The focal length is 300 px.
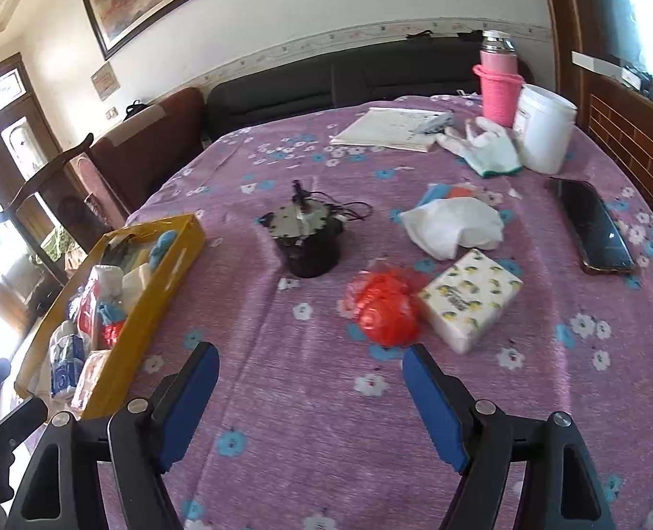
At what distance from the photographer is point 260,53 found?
143.2 centimetres

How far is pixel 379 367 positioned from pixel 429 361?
4.40 inches

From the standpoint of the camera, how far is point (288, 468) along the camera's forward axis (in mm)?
159

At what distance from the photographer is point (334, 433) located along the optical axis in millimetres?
172

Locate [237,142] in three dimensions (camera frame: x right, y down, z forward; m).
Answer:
(-0.225, -0.316, 0.682)

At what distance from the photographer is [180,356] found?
245mm

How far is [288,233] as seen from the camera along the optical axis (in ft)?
0.844

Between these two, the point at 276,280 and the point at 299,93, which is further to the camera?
the point at 299,93

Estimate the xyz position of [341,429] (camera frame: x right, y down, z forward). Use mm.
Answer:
(11, 110, 174)

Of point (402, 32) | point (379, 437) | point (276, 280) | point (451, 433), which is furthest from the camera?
point (402, 32)

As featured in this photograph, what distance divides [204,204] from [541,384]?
503 mm

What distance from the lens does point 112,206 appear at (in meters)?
1.186

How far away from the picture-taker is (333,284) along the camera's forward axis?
26.9 centimetres

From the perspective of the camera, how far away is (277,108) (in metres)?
1.450

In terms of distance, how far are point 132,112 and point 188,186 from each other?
1.967 meters

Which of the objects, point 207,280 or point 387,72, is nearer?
point 207,280

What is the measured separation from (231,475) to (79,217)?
984mm

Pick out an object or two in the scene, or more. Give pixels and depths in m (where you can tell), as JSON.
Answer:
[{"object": "notebook", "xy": [391, 129], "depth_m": 0.495}, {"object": "pink flask", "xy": [499, 81], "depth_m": 0.368}, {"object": "black motor", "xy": [310, 239], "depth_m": 0.252}, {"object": "phone", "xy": [594, 232]}, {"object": "lemon-print tissue pack", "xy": [470, 299], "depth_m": 0.193}, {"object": "red crumpled bag", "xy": [384, 308], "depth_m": 0.200}]
